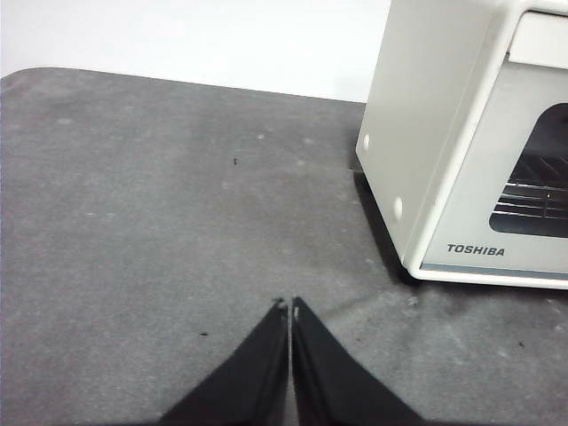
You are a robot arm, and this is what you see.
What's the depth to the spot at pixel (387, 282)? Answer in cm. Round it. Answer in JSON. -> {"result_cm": 32}
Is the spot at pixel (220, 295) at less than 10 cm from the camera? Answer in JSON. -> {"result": false}
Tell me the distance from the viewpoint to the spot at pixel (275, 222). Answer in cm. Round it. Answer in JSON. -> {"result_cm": 37}
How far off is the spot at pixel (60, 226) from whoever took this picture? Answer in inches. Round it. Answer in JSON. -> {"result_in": 13}
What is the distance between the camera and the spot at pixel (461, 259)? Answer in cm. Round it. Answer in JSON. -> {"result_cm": 28}
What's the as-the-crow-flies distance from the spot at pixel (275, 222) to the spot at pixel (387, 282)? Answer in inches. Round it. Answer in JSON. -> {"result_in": 4}
